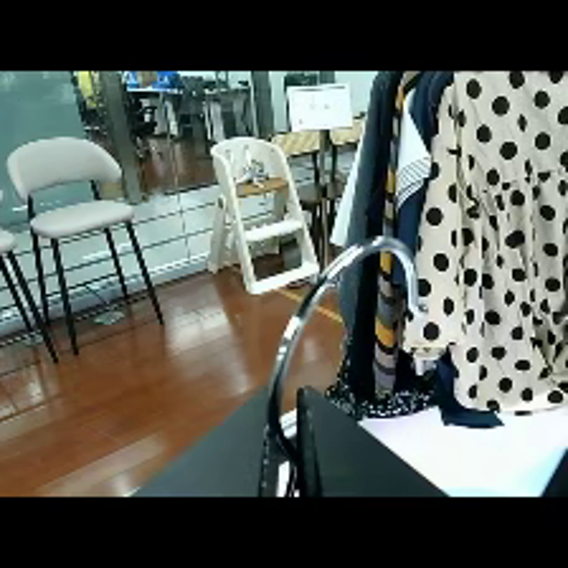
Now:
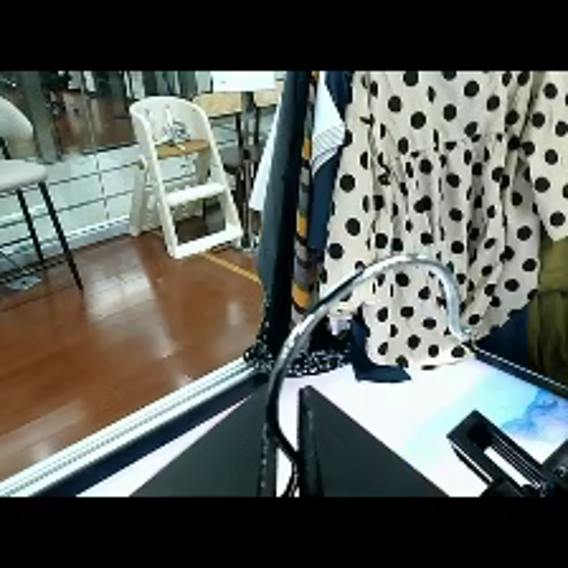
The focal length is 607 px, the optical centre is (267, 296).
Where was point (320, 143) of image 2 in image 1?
[406, 176]
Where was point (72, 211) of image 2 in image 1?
[153, 249]
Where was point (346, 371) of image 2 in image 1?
[432, 414]
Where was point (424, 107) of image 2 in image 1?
[515, 137]
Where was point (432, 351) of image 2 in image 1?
[526, 395]
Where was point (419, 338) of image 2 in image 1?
[511, 381]
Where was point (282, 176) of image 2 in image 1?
[366, 210]
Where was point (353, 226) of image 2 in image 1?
[441, 262]
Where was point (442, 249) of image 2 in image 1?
[536, 286]
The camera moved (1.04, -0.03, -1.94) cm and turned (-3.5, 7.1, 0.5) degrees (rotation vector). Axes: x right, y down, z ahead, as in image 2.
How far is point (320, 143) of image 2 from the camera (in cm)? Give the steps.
Same point in image 1: (406, 176)
Lens distortion: small
Corrected for the turn = (406, 176) rotated by (3.5, -7.1, -0.5) degrees = (329, 139)
Disparity in x = 329 - 320 = 9 px, too small to triangulate
Depth by eye ≈ 99.0 cm
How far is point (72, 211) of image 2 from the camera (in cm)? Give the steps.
Same point in image 1: (153, 249)
Lens distortion: small
Corrected for the turn = (153, 249) rotated by (3.5, -7.1, -0.5) degrees = (71, 211)
Disparity in x = 71 - 72 = -1 px, too small to triangulate
Depth by eye ≈ 382.7 cm
